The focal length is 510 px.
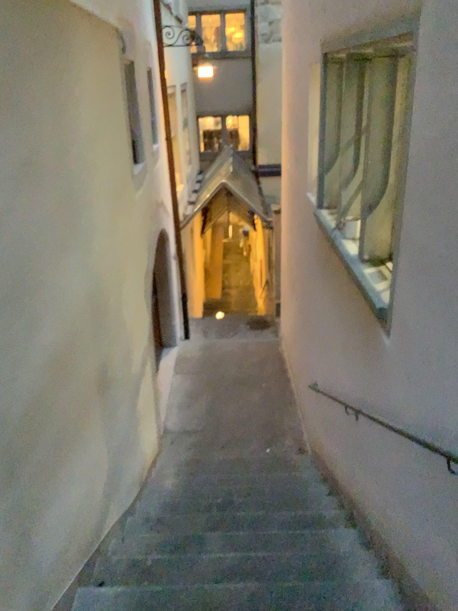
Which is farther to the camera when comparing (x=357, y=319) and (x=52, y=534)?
(x=357, y=319)

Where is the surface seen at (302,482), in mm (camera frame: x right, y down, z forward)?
(640, 1563, 4340)

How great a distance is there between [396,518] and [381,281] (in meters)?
1.23

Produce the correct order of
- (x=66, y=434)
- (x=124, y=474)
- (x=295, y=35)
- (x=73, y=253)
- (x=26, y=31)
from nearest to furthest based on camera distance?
(x=26, y=31)
(x=66, y=434)
(x=73, y=253)
(x=124, y=474)
(x=295, y=35)

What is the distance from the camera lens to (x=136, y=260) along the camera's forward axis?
4.43 meters

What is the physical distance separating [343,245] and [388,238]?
695mm

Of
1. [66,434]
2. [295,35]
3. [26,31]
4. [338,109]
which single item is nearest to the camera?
[26,31]

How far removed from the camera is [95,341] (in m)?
2.93

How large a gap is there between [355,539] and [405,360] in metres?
1.43

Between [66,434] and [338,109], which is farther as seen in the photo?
[338,109]

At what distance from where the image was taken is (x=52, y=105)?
2.32m

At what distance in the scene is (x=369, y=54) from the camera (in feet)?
10.3

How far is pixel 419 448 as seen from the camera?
7.60ft

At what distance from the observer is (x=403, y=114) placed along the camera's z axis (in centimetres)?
270

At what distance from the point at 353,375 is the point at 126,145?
8.24 feet

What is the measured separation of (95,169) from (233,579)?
240 cm

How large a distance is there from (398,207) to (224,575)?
6.64 ft

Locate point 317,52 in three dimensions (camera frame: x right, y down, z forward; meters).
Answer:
(0.76, -2.11, 4.36)

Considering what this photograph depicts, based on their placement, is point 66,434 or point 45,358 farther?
point 66,434

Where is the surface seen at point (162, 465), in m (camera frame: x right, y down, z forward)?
(-0.65, 1.63, 4.99)

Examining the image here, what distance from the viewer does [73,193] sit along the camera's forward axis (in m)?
2.59

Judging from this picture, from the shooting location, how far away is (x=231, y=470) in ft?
15.7

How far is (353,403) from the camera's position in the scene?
3447mm
